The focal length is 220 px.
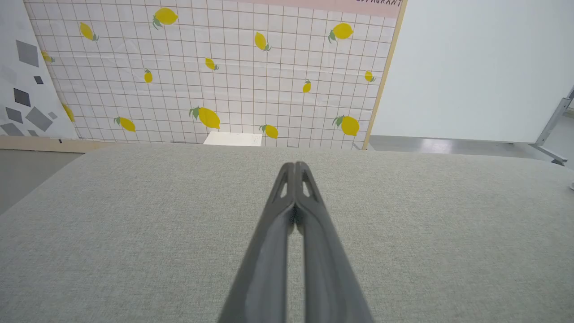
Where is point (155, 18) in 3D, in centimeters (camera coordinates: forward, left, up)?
(71.6, 43.4, 45.6)

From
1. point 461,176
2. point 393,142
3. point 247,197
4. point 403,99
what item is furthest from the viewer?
point 393,142

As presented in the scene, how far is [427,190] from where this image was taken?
336 mm

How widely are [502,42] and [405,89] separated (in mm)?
468

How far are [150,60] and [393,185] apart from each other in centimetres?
88.6

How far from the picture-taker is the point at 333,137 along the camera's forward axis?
982mm

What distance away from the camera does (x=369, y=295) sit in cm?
19.7

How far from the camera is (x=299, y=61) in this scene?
80.9cm

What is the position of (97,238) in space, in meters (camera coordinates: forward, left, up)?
(0.232, 0.205, -0.092)

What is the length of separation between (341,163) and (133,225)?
12.49 inches

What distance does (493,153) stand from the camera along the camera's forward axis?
1261mm

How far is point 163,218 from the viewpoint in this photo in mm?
261

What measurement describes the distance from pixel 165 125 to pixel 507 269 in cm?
105.7

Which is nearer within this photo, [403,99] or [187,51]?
[187,51]

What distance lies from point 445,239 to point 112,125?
1.162 m

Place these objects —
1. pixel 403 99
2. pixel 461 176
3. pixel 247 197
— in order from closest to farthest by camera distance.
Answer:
pixel 247 197 → pixel 461 176 → pixel 403 99

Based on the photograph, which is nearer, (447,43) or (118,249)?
(118,249)

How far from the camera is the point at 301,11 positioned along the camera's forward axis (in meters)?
0.728

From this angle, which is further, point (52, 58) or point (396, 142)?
point (396, 142)

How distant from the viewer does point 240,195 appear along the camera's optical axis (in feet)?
0.995

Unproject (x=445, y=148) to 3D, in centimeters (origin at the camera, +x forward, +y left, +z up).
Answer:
(123.1, -91.1, 3.3)

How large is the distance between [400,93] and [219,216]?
3.569 ft

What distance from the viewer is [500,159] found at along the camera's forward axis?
1.529 ft
